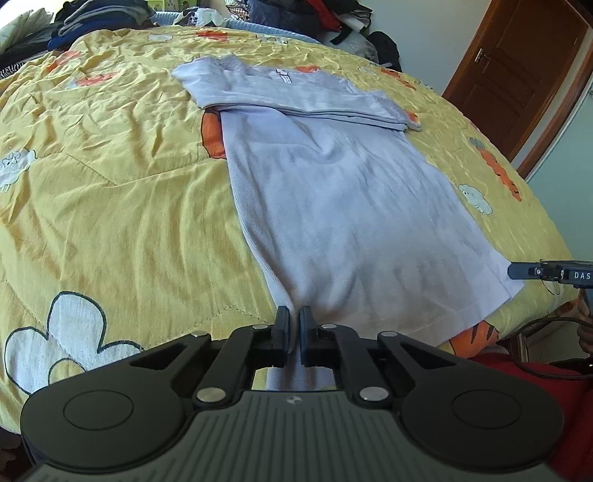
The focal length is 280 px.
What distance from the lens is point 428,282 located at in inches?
8.54

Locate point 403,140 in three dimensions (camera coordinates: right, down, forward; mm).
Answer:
(174, -167, 391)

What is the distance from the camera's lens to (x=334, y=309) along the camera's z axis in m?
0.178

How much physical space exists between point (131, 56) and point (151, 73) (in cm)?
12.6

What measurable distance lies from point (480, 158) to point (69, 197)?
0.721 metres

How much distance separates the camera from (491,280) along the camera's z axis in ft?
0.790

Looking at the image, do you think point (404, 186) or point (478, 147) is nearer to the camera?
point (404, 186)

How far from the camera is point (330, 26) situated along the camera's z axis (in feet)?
4.548

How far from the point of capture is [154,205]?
18.8 cm

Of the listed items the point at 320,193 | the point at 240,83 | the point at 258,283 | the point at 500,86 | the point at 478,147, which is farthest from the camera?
the point at 500,86

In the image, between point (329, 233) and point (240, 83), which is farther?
point (240, 83)

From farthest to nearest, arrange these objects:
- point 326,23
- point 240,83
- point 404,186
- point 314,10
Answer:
point 326,23, point 314,10, point 240,83, point 404,186

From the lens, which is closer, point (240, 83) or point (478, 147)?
point (240, 83)

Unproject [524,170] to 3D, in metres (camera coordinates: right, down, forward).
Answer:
(1.231, -0.406, 1.056)

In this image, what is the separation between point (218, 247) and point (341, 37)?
6.337 ft

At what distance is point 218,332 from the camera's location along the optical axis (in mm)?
152

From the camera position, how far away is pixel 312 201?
0.235 meters

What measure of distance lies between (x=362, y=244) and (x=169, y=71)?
39.1 centimetres

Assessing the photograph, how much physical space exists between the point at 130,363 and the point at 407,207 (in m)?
0.274

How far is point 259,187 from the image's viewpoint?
22.6 centimetres

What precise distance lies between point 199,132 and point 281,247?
15.3cm

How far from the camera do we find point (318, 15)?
1.271 m

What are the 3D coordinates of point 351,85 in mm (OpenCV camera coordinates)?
(115, -317, 474)
